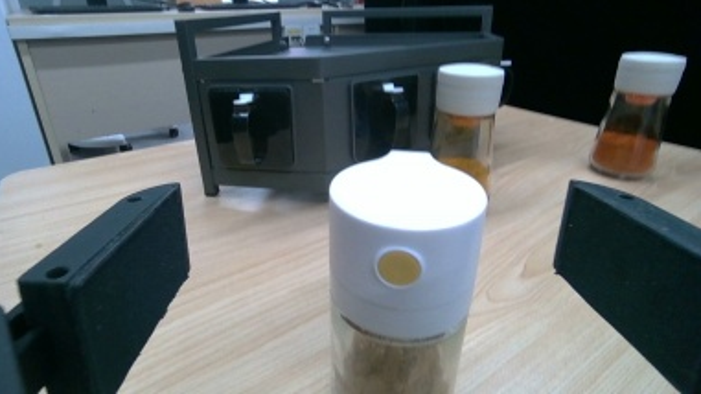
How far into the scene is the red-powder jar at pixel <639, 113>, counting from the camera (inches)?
20.0 inches.
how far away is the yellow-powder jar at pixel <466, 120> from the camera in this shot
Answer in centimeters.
40.0 centimeters.
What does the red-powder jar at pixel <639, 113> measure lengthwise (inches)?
6.3 inches.
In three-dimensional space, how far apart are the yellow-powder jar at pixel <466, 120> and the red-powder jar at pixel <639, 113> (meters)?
0.284 meters.
